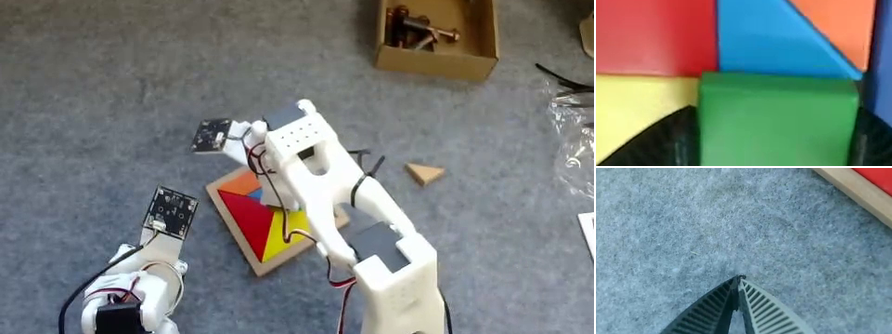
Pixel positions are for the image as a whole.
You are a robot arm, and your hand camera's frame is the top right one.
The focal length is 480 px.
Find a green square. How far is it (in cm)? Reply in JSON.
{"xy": [777, 145], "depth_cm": 11.3}
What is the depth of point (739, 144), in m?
0.113
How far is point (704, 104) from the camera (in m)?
0.110
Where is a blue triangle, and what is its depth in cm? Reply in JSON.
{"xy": [759, 28], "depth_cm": 11.2}
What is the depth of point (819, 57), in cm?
11.5
